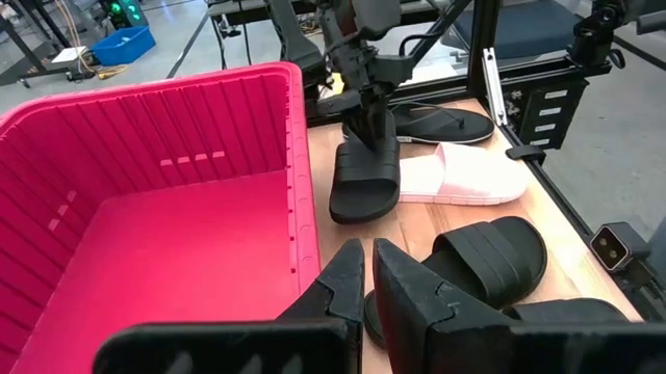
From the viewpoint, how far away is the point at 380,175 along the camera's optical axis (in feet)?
1.632

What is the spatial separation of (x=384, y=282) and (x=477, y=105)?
2.364ft

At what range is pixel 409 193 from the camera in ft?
1.780

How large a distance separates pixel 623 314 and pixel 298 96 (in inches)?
18.55

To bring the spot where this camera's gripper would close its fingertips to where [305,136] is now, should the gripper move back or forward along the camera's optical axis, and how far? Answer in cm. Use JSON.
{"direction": "forward", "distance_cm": 27.2}

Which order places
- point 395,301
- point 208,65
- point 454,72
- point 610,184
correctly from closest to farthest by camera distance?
1. point 395,301
2. point 454,72
3. point 610,184
4. point 208,65

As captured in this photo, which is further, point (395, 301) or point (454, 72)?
point (454, 72)

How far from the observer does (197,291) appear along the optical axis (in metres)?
0.481

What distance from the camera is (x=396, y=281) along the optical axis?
0.078 m

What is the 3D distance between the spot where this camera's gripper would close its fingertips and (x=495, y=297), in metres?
0.331

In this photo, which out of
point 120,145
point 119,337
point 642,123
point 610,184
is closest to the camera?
point 119,337

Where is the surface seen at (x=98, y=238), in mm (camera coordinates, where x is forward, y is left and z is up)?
(570, 405, -82)

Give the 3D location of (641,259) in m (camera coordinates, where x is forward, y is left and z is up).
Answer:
(0.382, -0.351, -0.079)

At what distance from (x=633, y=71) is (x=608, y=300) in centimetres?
267.8

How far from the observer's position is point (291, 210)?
1.019 feet

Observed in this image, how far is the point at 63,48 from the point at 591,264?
16.709 feet

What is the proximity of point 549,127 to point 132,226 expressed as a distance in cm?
92.8

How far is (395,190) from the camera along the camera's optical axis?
0.499 meters

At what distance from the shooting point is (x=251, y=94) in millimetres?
542

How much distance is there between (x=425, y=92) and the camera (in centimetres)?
75.7

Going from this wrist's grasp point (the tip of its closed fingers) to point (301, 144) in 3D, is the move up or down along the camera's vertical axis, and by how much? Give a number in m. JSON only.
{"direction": "up", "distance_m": 0.069}

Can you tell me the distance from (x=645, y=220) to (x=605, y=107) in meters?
0.910

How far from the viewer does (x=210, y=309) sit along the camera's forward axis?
0.459m

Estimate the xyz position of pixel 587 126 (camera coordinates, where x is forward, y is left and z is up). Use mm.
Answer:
(1932, -1461, 372)

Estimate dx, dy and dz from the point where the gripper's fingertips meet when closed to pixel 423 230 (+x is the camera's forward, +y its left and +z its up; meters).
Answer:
(0.399, -0.122, -0.041)

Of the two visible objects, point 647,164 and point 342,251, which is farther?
point 647,164

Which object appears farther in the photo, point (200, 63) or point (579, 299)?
point (200, 63)
